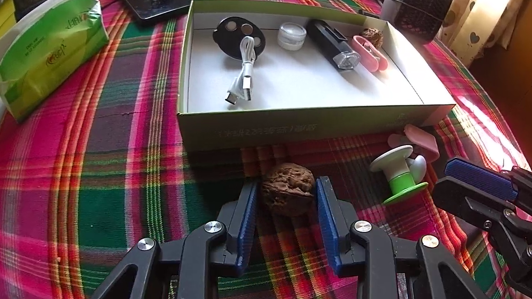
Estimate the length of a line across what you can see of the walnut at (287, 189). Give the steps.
Actual span ≈ 2.9 cm
Opposite edges: (287, 162), (287, 216)
Apparent span = 216 − 162 = 54 px
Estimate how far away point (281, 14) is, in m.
0.22
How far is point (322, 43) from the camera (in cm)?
22.1
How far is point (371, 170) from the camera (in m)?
0.14
